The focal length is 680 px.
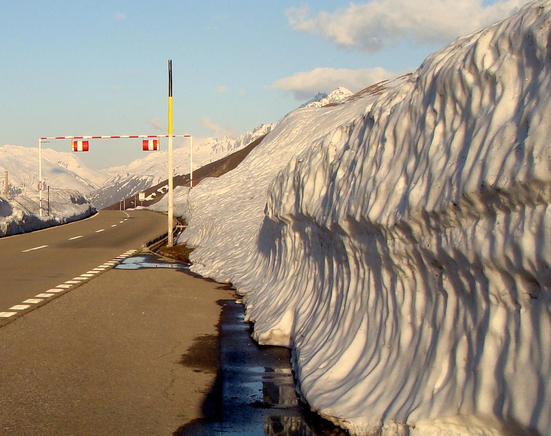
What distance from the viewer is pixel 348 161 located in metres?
7.04

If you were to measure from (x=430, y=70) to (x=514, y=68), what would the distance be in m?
1.39

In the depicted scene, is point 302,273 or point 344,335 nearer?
point 344,335

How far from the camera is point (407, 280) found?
4.99m

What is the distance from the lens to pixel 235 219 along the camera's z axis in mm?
19115

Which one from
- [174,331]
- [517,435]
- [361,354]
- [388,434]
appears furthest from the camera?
[174,331]

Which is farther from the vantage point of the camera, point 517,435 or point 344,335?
point 344,335

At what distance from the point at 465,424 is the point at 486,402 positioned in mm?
256

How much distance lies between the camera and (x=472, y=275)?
402cm

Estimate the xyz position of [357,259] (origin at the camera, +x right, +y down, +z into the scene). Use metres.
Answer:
(0.75, 0.38, 6.19)

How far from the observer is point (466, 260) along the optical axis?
4.05 meters

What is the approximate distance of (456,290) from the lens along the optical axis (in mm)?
4262

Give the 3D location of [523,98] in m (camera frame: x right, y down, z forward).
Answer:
(1.42, -0.68, 3.93)

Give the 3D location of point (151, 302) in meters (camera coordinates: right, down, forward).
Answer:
(-1.96, 1.33, 10.57)

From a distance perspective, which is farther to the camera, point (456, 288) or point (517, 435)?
point (456, 288)

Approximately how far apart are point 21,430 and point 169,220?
18.3m

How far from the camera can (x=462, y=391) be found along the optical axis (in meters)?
3.86

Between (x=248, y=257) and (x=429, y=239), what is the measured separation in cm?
960

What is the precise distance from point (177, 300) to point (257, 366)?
14.9 ft

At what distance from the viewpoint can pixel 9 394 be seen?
5.35 meters

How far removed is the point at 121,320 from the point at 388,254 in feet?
15.5

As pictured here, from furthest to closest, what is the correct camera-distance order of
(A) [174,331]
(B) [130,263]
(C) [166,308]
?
1. (B) [130,263]
2. (C) [166,308]
3. (A) [174,331]

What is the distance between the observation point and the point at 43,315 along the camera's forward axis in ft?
29.7
